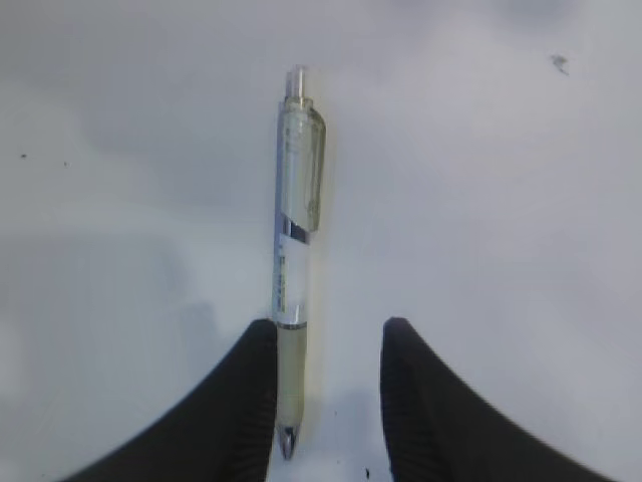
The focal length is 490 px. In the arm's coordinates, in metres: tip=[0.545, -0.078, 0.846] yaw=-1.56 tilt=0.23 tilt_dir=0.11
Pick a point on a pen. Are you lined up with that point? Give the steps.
Pen: at (293, 262)
Spot straight below the gripper: (332, 281)
Offset right in the picture ≈ -0.015 m
Offset up in the picture ≈ 0.009 m
Picture right, in the arm's axes = (cos(yaw), sin(yaw)) = (cos(-1.56), sin(-1.56)) = (0.011, -1.000)
Picture up, in the arm's axes = (-sin(yaw), cos(yaw)) = (1.000, 0.011)
Move = offset right · picture right + offset up · picture up = -0.015 · (0.011, -1.000) + 0.009 · (1.000, 0.011) = (0.009, 0.015) m
New position = tip + move = (0.545, -0.078) + (0.009, 0.015) = (0.554, -0.063) m
Length of the move = √(0.009² + 0.015²) = 0.017 m
Lined up (within 0.02 m)? 0.017 < 0.02, so yes
